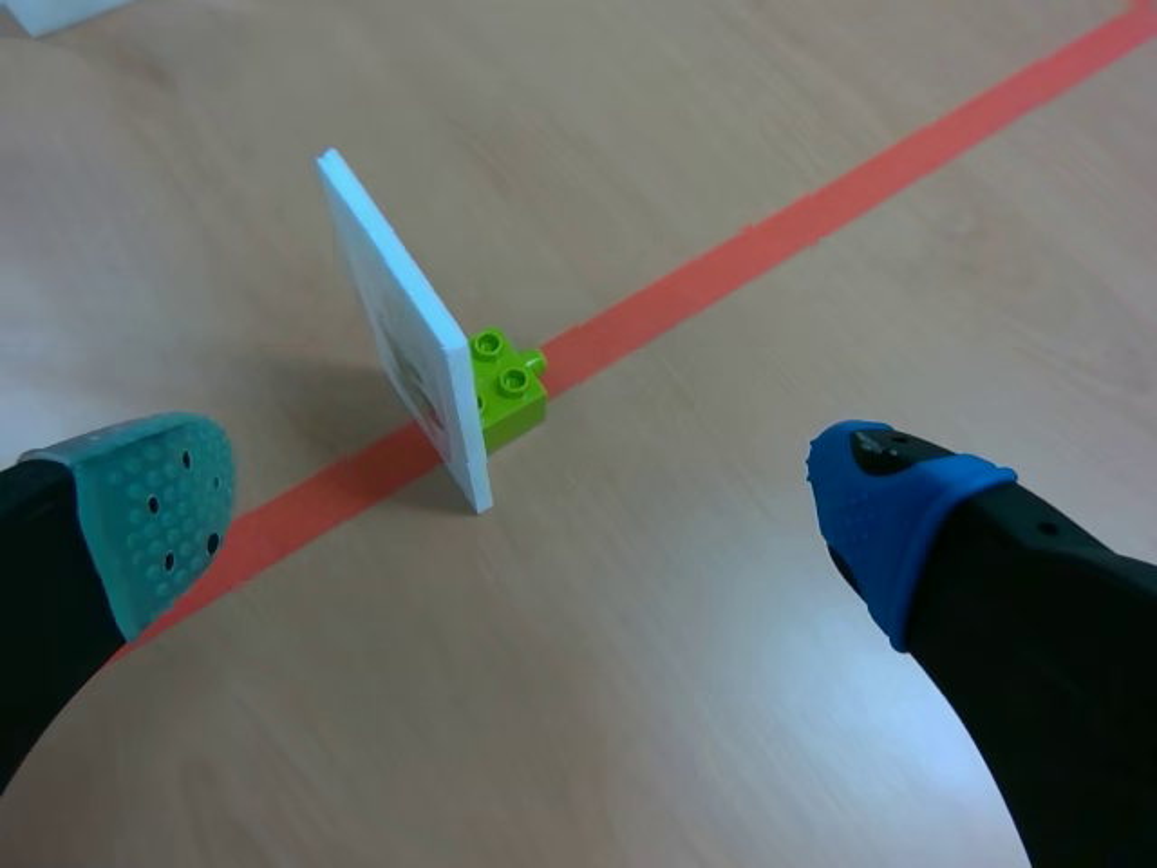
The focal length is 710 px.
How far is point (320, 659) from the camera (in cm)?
21.8
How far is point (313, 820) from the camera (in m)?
0.20
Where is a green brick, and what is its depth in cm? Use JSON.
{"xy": [512, 393], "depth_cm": 23.2}
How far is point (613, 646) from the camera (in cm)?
22.1
